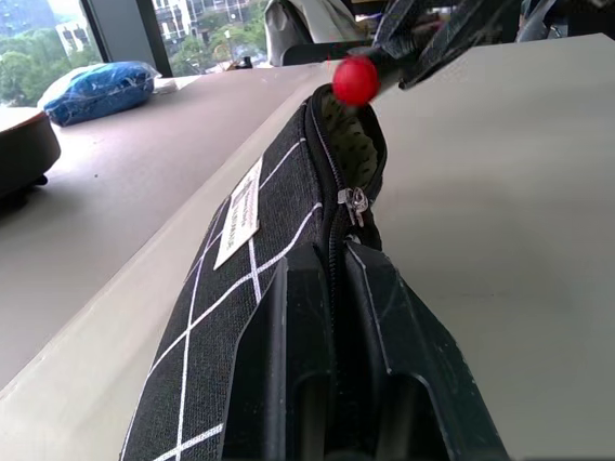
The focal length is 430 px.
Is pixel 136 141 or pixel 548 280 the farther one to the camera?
pixel 136 141

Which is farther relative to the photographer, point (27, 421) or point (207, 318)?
point (27, 421)

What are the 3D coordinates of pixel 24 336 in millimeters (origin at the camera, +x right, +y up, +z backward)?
(-154, -58, -227)

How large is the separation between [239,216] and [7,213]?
0.305 meters

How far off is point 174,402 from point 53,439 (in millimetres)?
87

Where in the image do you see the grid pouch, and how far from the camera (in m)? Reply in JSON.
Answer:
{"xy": [263, 260], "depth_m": 0.133}

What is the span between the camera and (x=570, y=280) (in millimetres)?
204

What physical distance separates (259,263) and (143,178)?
0.986 feet

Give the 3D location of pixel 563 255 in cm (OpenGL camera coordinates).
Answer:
(12.9, -1.3, -21.9)

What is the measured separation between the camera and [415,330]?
68 mm

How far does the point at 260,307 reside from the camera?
7.7 cm

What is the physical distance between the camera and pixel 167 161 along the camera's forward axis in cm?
42.1

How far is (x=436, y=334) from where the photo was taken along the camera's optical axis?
6.9cm

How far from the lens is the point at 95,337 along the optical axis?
0.220 meters

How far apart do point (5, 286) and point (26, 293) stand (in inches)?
0.90

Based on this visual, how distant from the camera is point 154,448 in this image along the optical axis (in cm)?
11.8

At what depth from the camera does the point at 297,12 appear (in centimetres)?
107.4

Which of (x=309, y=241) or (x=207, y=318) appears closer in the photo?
(x=309, y=241)
